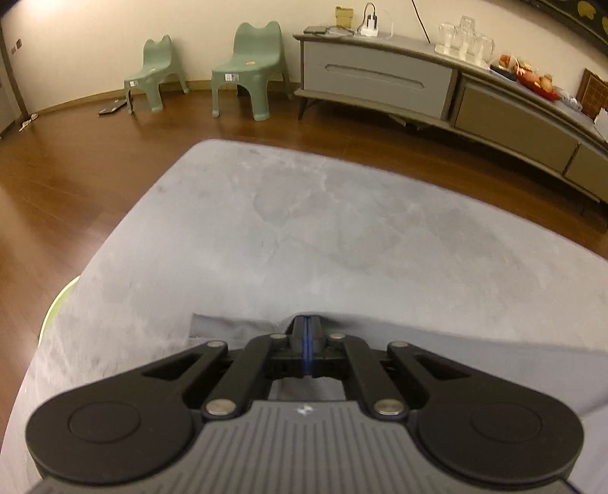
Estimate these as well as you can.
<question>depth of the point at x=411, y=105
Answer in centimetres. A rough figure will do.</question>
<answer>roughly 99 centimetres</answer>
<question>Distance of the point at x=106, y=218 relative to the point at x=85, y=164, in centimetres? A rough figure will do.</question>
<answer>roughly 66 centimetres</answer>
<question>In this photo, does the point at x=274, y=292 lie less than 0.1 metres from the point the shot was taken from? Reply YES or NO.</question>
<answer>NO</answer>
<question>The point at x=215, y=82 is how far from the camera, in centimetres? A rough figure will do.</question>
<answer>roughly 118 centimetres</answer>
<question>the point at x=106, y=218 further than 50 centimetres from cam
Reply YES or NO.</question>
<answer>YES</answer>
